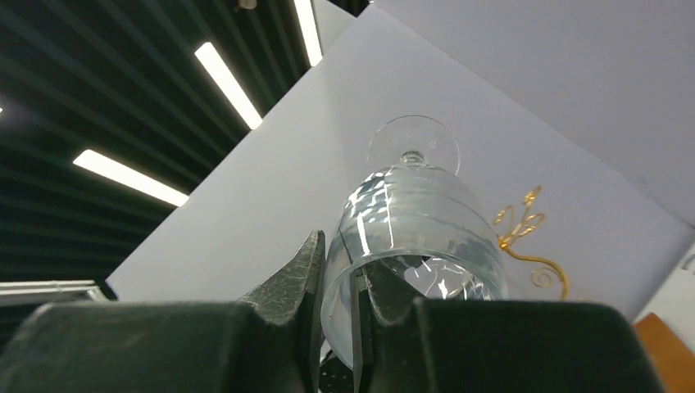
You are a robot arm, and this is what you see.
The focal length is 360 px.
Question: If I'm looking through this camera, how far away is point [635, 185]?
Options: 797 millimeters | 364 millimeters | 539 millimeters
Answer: 797 millimeters

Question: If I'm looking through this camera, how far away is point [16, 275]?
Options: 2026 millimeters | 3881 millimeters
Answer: 2026 millimeters

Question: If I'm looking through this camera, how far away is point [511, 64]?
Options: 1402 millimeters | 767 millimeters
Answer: 767 millimeters

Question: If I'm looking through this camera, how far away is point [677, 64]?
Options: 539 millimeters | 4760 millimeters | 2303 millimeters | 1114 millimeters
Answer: 539 millimeters

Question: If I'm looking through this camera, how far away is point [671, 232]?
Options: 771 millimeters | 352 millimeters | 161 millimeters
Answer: 771 millimeters

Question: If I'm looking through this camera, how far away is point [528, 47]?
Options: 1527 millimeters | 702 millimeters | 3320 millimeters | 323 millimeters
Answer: 702 millimeters

